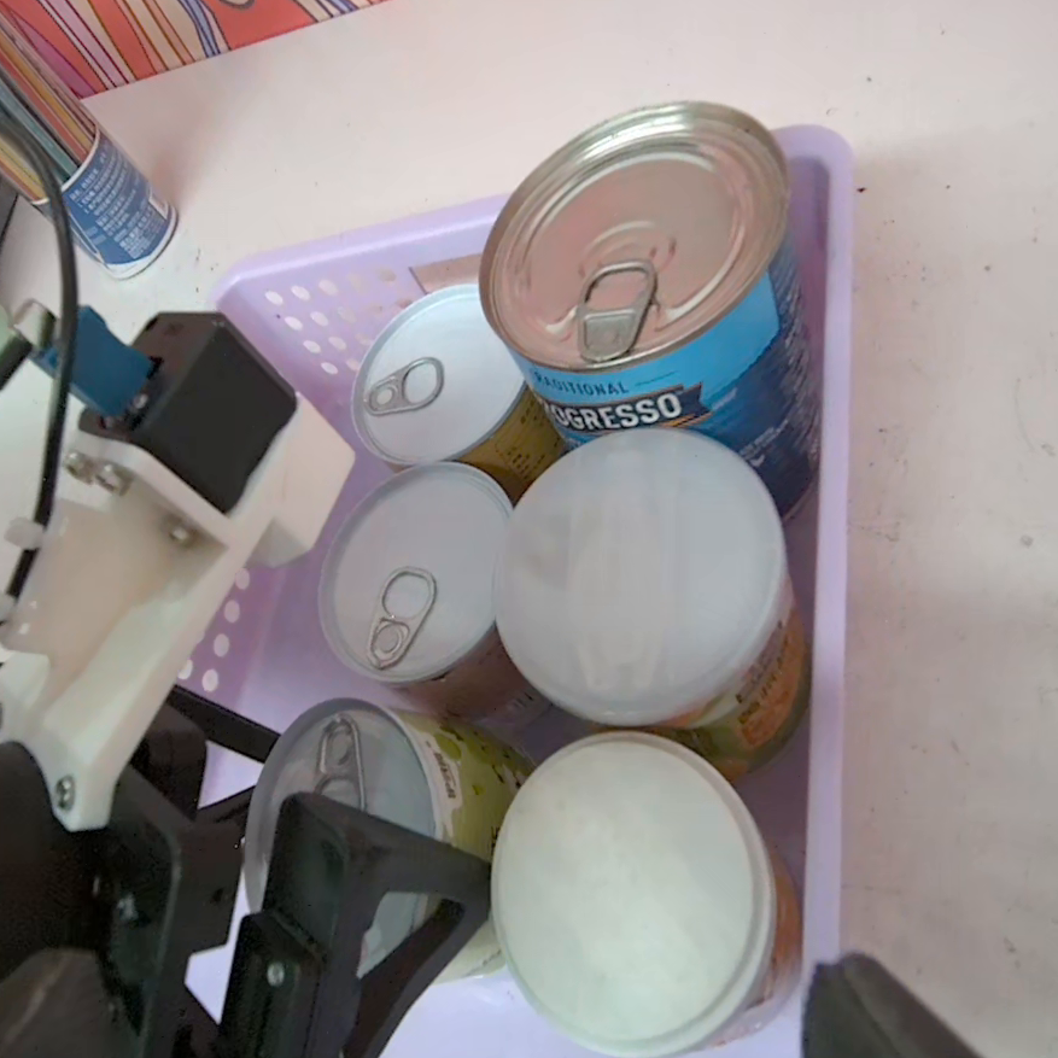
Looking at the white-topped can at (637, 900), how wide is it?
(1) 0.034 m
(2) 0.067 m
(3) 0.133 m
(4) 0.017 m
2
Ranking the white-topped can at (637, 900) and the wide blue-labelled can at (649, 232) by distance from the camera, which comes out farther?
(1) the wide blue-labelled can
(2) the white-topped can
1
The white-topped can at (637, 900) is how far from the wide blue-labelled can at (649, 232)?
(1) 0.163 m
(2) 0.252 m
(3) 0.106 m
1
